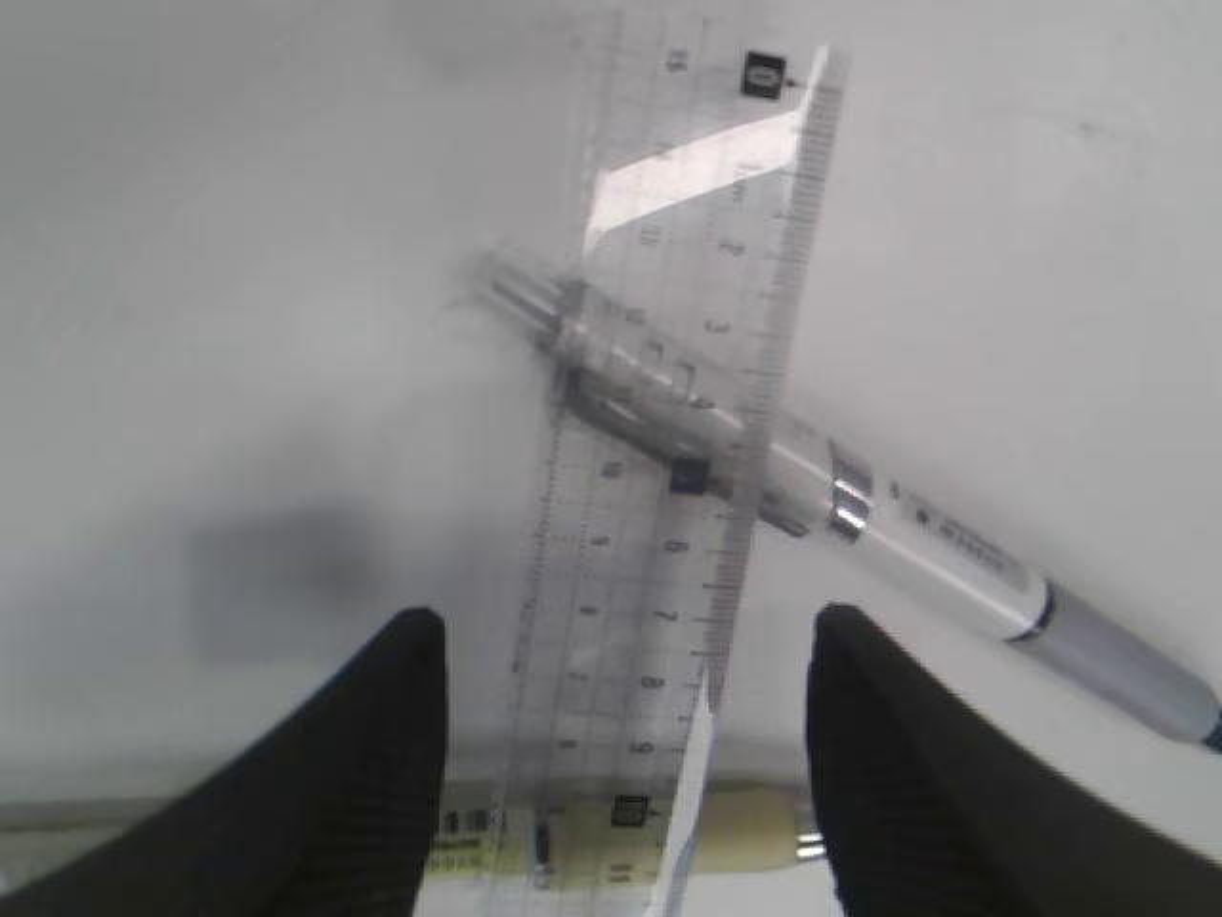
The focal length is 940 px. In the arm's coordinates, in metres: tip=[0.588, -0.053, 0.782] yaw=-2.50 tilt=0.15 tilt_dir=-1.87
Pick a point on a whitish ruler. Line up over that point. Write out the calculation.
Whitish ruler: at (669, 333)
Spot straight below the gripper: (617, 625)
Gap right in the picture ≈ 0.005 m
Gap up in the picture ≈ 0.042 m
Picture right, in the arm's axes = (cos(yaw), sin(yaw)) = (cos(-2.50), sin(-2.50)) = (-0.801, -0.598)
Picture up, in the arm's axes = (-sin(yaw), cos(yaw)) = (0.598, -0.801)
Move = gap right × picture right + gap up × picture up = 0.005 × (-0.801, -0.598) + 0.042 × (0.598, -0.801) = (0.021, -0.037) m
New position = tip + move = (0.588, -0.053) + (0.021, -0.037) = (0.609, -0.090) m
Length of the move = √(0.021² + (-0.037)²) = 0.043 m
Lined up already (within 0.02 m)? 0.043 ≥ 0.02, so no
